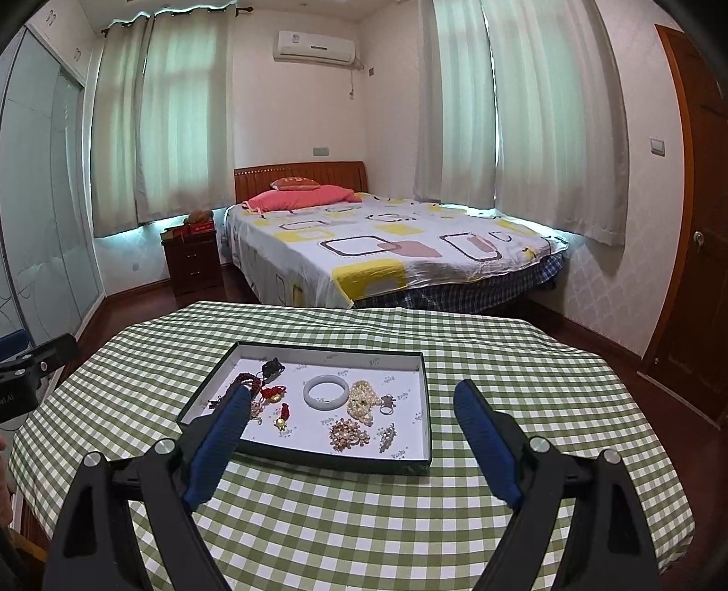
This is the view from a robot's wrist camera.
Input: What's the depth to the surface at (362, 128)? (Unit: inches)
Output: 110.3 inches.
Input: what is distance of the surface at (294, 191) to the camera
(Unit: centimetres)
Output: It's 224.9 centimetres away.
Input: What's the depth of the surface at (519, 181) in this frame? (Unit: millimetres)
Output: It's roughly 1484 millimetres from the lens.
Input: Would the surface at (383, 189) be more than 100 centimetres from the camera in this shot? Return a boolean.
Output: True
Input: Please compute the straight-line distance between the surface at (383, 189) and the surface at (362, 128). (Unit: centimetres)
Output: Straight line: 79.4 centimetres.
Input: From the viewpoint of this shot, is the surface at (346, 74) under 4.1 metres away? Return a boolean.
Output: True
